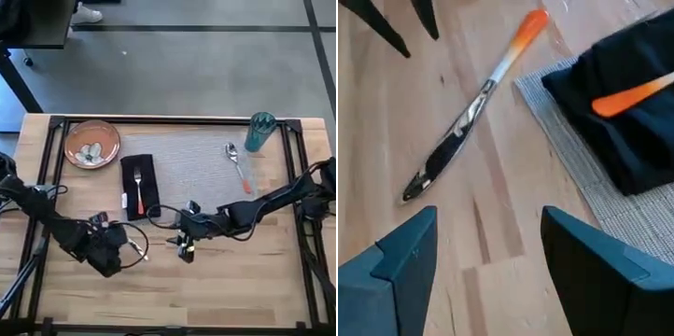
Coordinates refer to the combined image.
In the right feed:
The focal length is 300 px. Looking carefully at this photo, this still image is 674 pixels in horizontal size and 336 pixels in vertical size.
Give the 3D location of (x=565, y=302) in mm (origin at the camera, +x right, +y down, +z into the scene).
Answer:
(17, 39, 91)

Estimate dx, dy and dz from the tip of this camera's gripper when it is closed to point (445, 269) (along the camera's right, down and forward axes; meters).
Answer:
(-0.035, 0.047, 0.082)

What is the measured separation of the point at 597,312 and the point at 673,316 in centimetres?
2.4

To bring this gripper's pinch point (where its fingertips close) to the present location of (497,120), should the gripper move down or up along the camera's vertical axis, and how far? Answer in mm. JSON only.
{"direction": "up", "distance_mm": 58}

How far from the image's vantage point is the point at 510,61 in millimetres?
279

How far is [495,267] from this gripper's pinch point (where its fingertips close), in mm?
91

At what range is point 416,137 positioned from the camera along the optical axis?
0.25 meters

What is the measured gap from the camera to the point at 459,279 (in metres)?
0.19

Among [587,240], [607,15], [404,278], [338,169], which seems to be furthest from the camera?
[607,15]

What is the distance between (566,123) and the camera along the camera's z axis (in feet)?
0.78

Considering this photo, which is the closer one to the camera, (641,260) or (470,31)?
(641,260)

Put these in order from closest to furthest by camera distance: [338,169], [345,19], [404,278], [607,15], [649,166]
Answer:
[404,278] → [649,166] → [338,169] → [607,15] → [345,19]

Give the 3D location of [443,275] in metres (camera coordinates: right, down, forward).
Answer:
(-0.040, 0.069, 0.189)

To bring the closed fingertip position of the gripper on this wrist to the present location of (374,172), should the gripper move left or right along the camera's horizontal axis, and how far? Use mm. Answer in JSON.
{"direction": "left", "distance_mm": 103}

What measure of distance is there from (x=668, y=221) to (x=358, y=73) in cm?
30.4

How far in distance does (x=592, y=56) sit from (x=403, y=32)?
212mm

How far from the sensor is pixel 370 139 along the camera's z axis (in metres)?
0.25

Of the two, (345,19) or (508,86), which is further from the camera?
(345,19)

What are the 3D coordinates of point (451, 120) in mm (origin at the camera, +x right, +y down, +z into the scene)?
(-47, -41, 254)

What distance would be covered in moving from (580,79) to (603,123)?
4.3 centimetres

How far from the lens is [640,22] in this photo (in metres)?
0.25

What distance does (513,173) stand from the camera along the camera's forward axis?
0.22 meters

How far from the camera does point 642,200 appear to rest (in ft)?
0.67

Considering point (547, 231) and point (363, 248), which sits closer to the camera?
point (547, 231)

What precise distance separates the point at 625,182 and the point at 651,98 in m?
0.07

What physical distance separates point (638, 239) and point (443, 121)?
0.548ft

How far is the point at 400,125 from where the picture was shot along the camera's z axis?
0.843 ft
